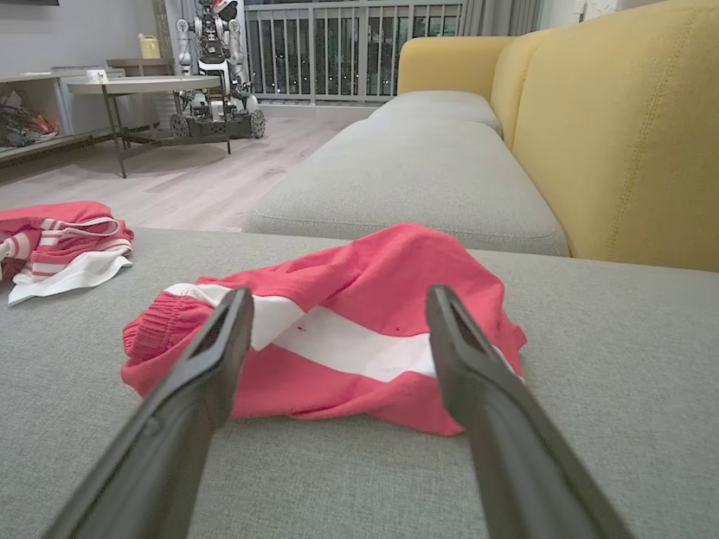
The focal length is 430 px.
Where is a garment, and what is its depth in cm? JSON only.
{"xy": [337, 362], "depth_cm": 27.0}
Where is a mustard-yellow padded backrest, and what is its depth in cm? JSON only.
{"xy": [698, 137], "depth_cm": 50.6}
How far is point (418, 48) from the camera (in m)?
2.619
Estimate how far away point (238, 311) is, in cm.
9.9
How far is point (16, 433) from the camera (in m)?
0.271
